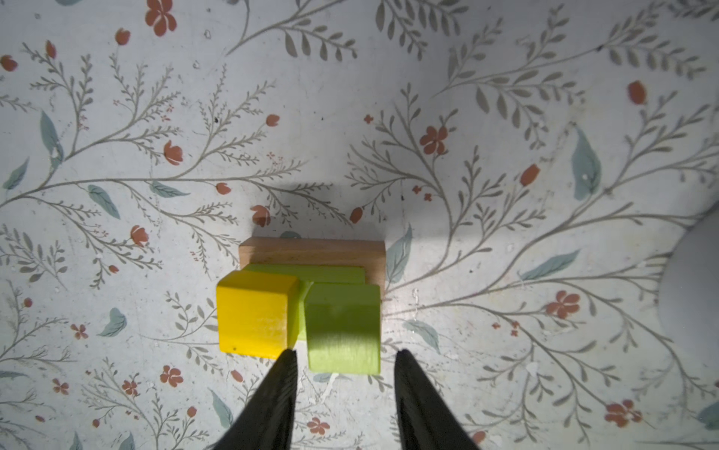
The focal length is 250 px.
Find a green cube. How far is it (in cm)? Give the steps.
Location: (343, 308)
Opposite edges: (306, 328), (380, 329)
Apparent span = √((380 − 306)² + (329 − 328)²) = 74 px
True span ≈ 2.9 cm
Depth = focal length × true span ÷ apparent span = 250 × 2.9 ÷ 74 = 9.8 cm
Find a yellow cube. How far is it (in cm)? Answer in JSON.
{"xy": [258, 299], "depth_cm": 9.9}
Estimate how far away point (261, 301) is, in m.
0.10
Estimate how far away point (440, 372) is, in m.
0.15
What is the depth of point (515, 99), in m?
0.11
